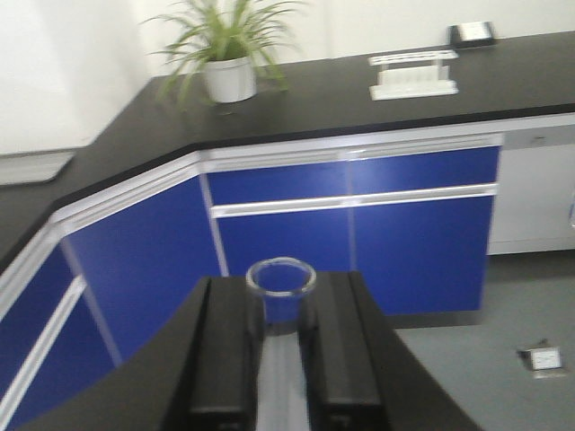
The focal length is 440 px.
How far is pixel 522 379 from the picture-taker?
128.7cm

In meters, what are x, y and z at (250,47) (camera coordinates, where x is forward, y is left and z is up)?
(1.271, 0.081, 0.427)

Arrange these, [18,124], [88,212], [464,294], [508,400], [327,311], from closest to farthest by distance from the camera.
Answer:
1. [327,311]
2. [88,212]
3. [18,124]
4. [508,400]
5. [464,294]

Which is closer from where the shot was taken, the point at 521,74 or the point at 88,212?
the point at 88,212

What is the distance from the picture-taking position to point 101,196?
99.7 centimetres

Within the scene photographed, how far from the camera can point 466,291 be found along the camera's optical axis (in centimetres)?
139.5

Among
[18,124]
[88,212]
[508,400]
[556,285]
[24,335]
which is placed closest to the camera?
[24,335]

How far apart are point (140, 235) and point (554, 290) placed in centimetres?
141.0

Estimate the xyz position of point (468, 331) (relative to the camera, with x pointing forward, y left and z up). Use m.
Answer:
(1.457, -0.619, -0.443)

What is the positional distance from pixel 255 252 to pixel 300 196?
0.770 ft

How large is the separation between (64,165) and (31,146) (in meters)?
0.188

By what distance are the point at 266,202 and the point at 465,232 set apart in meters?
0.579

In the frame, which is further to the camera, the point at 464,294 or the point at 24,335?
the point at 464,294

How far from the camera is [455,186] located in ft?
3.932

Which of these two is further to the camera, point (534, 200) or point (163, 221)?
point (534, 200)

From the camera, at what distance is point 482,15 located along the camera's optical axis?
1.639 m

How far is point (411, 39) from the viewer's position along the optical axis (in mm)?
1681

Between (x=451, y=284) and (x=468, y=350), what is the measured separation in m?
0.219

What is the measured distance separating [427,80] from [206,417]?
1.272 meters

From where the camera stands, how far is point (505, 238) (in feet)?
5.565

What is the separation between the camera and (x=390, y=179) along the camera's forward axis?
118.7 cm

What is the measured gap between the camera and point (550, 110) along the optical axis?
3.485 feet

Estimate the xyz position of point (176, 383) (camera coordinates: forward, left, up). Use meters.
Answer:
(0.078, 0.018, -0.033)
